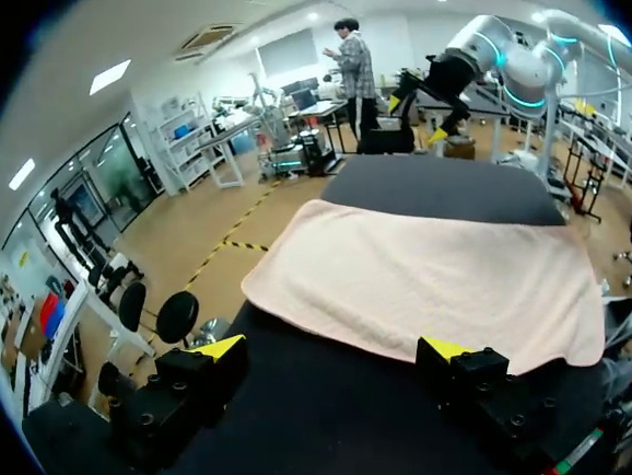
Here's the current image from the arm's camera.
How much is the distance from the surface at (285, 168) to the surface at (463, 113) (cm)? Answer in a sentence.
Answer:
The distance is about 227.7 cm.
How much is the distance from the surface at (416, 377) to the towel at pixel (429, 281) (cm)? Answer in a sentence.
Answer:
The distance is about 16.0 cm.
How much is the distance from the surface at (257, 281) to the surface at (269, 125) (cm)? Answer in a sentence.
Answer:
The distance is about 249.1 cm.
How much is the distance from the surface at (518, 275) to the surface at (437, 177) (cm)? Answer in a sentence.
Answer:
The distance is about 36.4 cm.
